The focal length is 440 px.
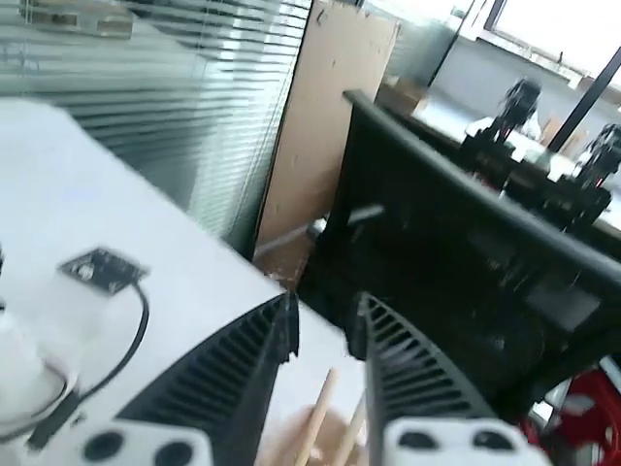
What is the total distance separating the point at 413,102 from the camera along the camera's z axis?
146.6 centimetres

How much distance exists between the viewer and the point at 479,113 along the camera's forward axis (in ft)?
5.897

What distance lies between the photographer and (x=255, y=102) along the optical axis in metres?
1.103

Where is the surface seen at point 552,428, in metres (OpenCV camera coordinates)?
(0.727, 0.612, 1.374)

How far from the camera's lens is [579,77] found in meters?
1.626

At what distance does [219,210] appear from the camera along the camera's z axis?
1.234m

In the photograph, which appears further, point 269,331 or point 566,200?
point 566,200

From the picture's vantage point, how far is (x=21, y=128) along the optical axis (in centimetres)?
57.1

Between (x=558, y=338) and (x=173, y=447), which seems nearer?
(x=173, y=447)

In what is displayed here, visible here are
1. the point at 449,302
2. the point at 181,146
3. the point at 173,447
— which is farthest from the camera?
the point at 181,146

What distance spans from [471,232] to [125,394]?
412 mm

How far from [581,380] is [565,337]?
777 mm

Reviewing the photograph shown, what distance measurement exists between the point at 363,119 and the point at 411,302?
11.64 inches

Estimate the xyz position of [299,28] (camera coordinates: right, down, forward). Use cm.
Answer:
(-5.1, -49.8, 107.0)

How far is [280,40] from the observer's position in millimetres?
1052

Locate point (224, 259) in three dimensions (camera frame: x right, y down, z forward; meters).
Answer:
(-0.112, 0.031, 0.510)

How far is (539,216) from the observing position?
3.812 feet

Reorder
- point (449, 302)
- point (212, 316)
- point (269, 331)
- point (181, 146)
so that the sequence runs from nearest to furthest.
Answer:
point (269, 331)
point (212, 316)
point (449, 302)
point (181, 146)

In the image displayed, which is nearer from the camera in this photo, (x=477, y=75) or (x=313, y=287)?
(x=313, y=287)

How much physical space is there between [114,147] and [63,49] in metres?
0.210

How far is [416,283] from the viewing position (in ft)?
2.204

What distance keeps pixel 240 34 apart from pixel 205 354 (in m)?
0.986

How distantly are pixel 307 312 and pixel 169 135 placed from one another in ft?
2.110
